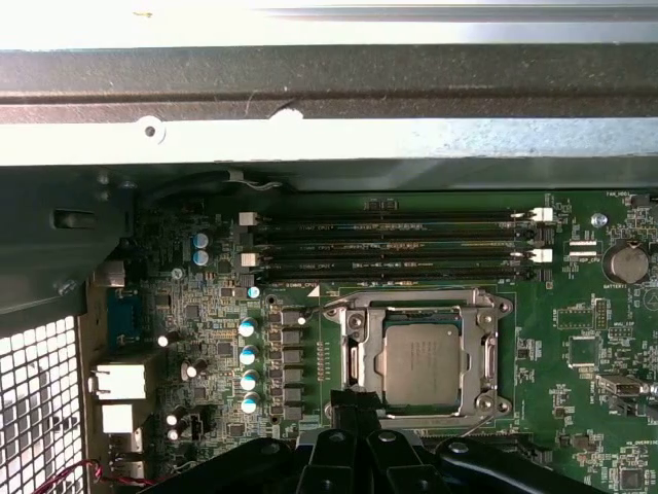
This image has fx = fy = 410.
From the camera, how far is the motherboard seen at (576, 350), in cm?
22.3
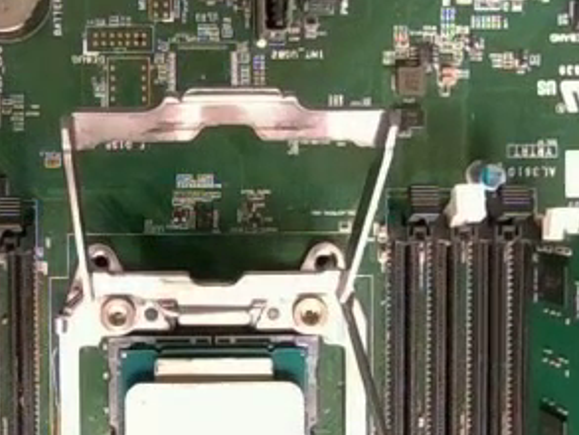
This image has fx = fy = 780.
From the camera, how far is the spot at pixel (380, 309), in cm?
20.0
